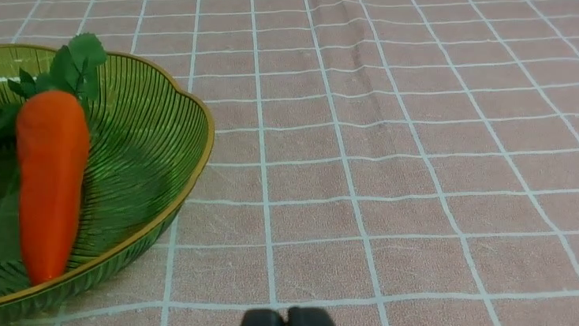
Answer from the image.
- Tell me the distance from the viewpoint to the green plate located at (168, 139). I need it in centimeters. Leave out the unit.
= 40.0
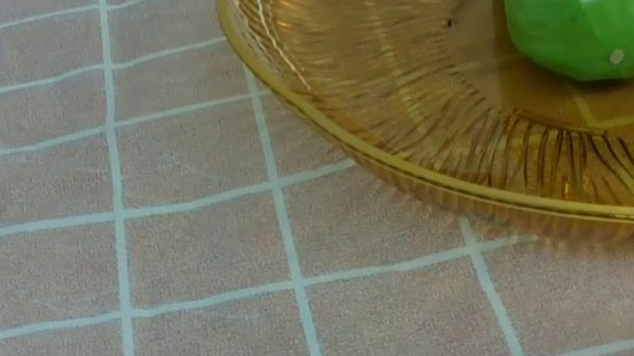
- Tell me the distance from the viewpoint to the surface at (443, 278). I need it in centimeters. Leave out the unit.
= 27.6
